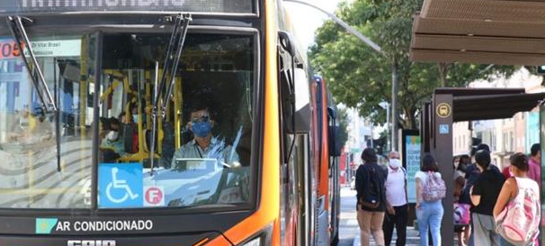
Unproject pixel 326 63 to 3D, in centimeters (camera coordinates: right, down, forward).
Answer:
(278, -303, 4383)

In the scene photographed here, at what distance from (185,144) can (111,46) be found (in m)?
0.85

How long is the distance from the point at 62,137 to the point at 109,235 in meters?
0.74

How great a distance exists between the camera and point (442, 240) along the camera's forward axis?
13.2 metres

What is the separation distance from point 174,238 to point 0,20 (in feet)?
6.37

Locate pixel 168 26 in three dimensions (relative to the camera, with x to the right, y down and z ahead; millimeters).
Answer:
(-715, -662, 5898)

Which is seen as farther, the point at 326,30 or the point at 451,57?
the point at 326,30

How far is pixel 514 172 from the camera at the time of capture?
8943 millimetres

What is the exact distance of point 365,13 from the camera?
2710 cm

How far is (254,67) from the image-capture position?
5.93 metres

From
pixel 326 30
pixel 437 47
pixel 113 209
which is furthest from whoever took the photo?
pixel 326 30

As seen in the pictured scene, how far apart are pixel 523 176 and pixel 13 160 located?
17.6ft

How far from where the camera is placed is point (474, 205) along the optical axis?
10793 mm

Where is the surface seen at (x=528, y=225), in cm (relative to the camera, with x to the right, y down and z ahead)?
(261, 105, 875)

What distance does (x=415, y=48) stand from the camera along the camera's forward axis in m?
12.1

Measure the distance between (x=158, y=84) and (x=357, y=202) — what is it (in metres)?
8.19

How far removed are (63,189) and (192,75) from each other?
1.15 metres

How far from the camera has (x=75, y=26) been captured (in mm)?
5877

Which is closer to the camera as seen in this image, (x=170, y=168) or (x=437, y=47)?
(x=170, y=168)

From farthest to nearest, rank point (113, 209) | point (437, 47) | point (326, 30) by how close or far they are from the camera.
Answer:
point (326, 30), point (437, 47), point (113, 209)

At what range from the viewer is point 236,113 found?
5.92m

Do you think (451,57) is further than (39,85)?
Yes

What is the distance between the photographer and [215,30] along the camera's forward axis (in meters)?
5.91
